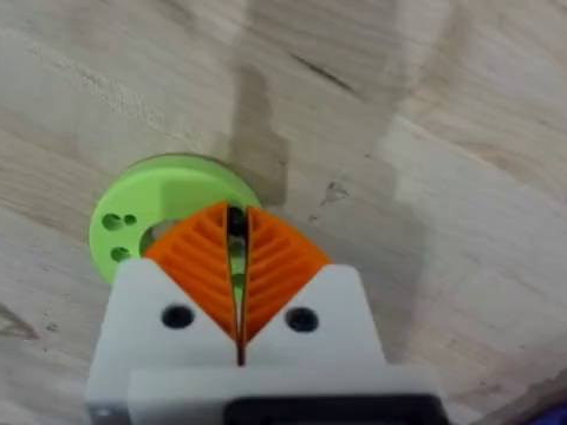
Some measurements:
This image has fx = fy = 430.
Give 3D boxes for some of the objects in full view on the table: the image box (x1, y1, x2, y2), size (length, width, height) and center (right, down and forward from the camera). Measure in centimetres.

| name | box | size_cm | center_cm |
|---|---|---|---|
| green plastic disc | [90, 155, 260, 285] | [8.6, 4.2, 2.0] | [-6.0, -0.6, 20.3] |

